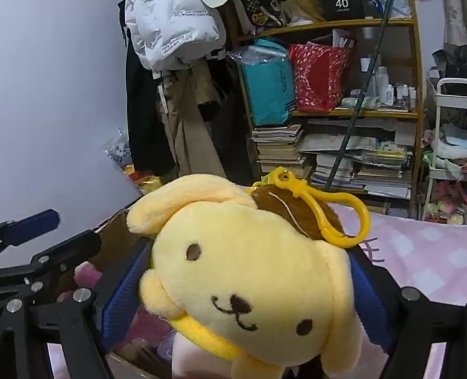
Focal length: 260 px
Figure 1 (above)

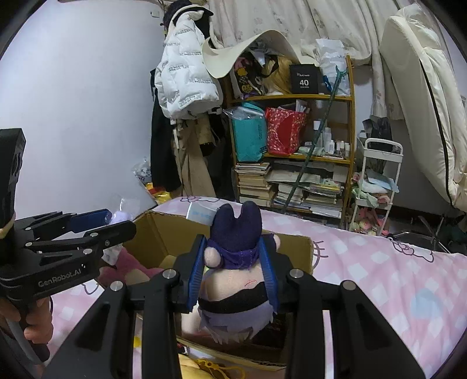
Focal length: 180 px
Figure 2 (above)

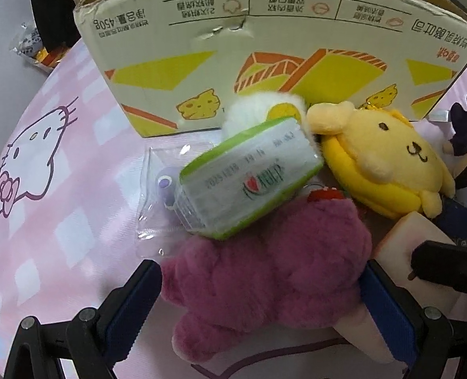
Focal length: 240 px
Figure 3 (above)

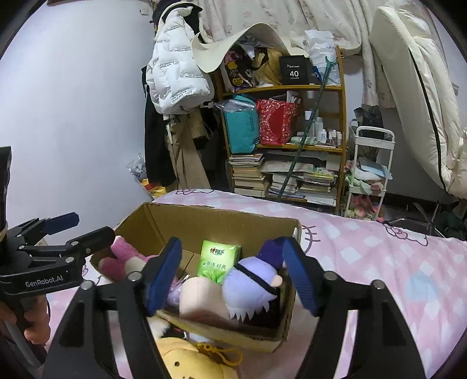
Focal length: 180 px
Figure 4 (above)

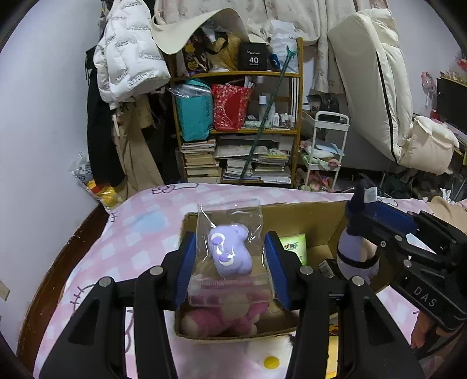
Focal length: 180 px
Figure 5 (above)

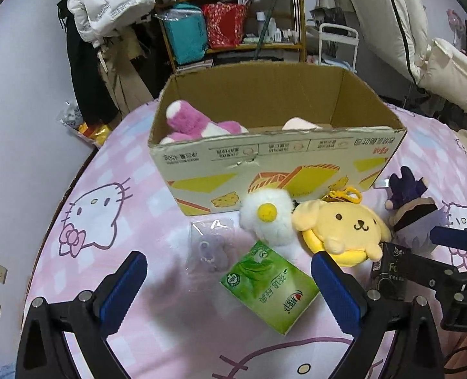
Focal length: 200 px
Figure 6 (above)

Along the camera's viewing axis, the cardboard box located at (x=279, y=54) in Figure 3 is 11.1 cm out.
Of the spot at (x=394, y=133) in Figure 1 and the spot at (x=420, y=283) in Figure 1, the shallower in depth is the spot at (x=420, y=283) in Figure 1.
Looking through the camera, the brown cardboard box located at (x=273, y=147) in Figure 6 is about 14.4 cm away.
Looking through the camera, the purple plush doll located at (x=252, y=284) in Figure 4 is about 16.1 cm away.
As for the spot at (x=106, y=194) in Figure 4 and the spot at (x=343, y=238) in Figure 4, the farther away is the spot at (x=106, y=194) in Figure 4.
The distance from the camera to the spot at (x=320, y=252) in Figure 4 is 28.5 cm.
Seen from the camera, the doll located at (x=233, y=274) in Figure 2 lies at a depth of 10.4 cm.
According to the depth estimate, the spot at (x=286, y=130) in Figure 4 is 89.5 cm from the camera.
